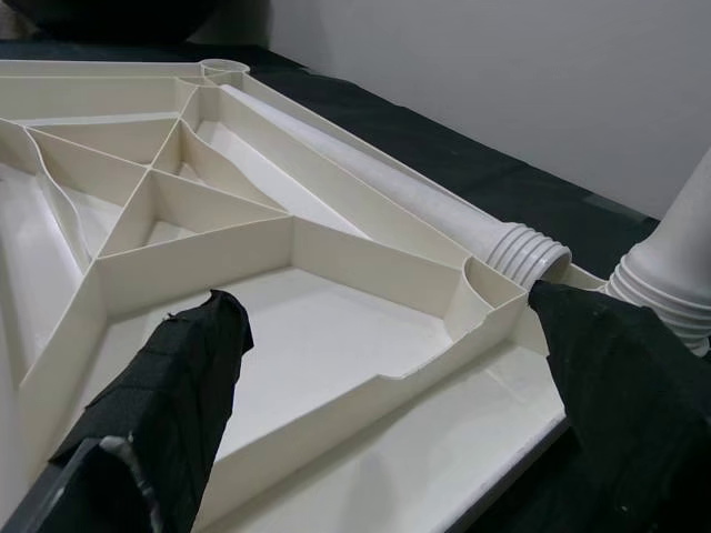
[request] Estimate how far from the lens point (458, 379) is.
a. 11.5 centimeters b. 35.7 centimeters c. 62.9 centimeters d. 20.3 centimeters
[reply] d
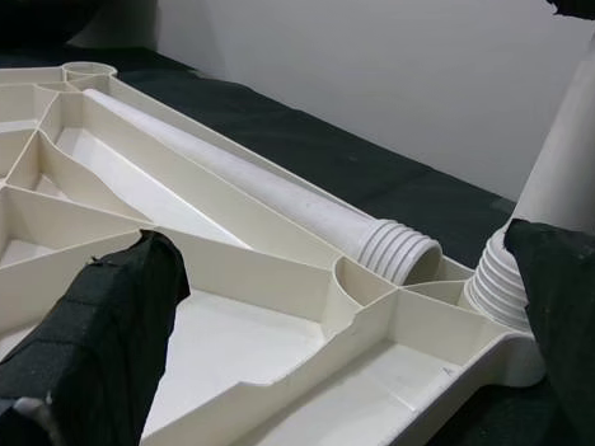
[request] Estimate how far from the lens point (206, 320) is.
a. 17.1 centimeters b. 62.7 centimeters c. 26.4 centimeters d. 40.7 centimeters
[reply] c
